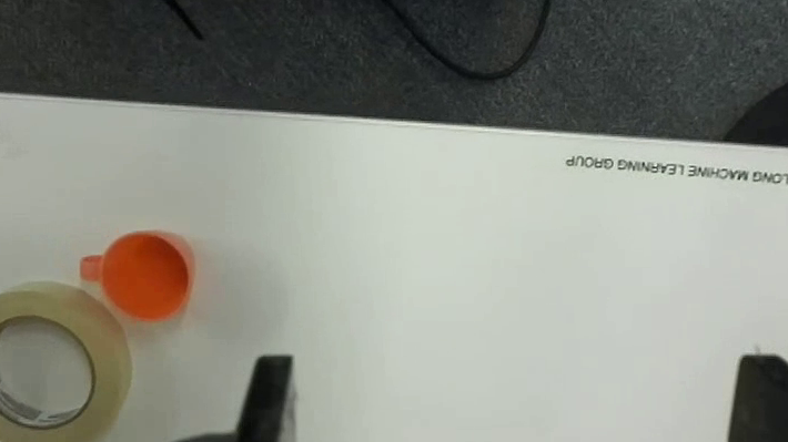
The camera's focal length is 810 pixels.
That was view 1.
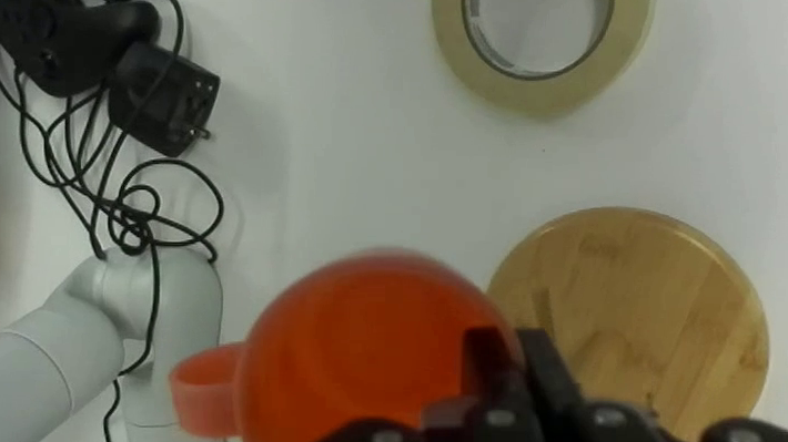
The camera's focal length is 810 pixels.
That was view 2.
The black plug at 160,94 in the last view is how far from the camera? Its depth is about 20.4in.
